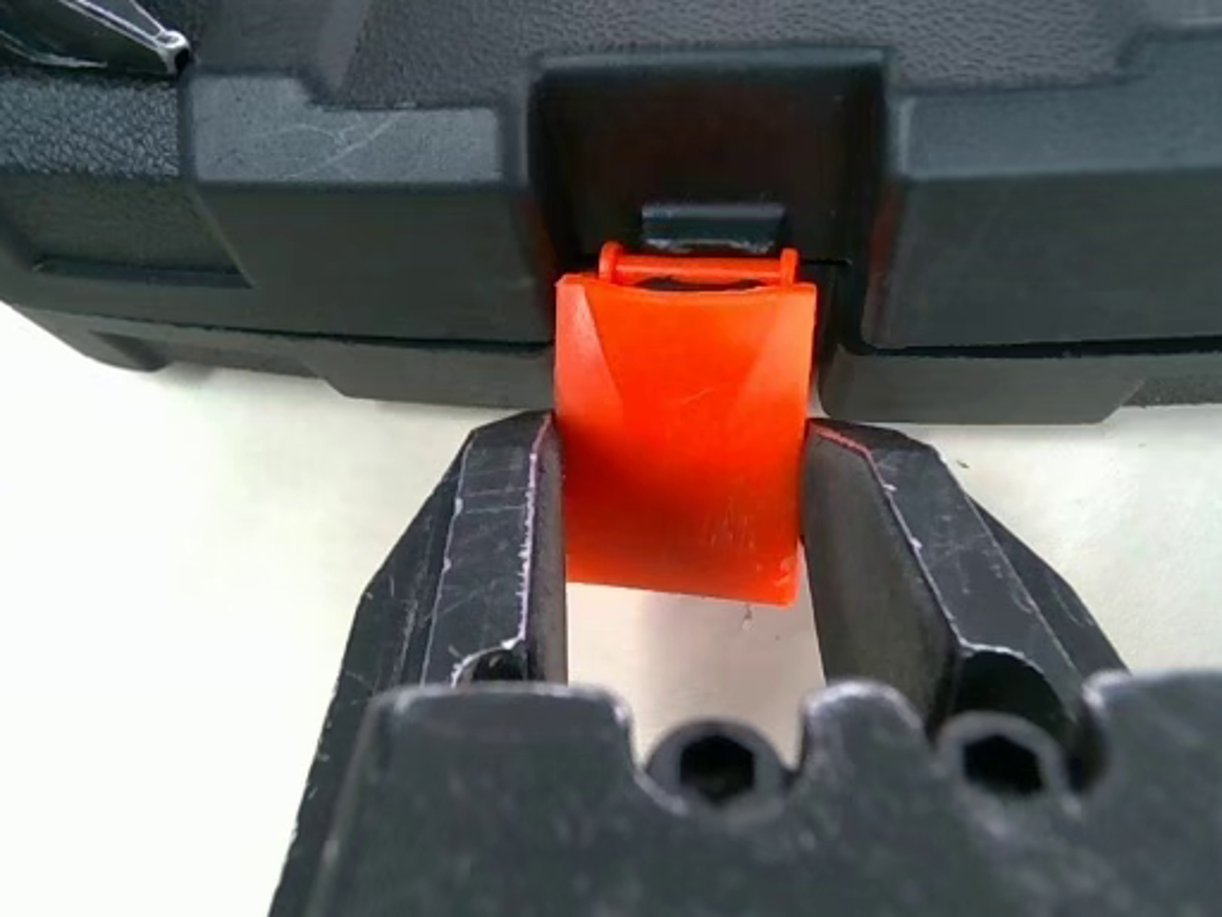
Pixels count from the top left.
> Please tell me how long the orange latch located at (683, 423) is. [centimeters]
Roughly 3.8 cm.
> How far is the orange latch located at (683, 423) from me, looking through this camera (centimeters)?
Approximately 10.0 cm.
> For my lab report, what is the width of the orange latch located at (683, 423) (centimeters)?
I'd say 2.7 cm.
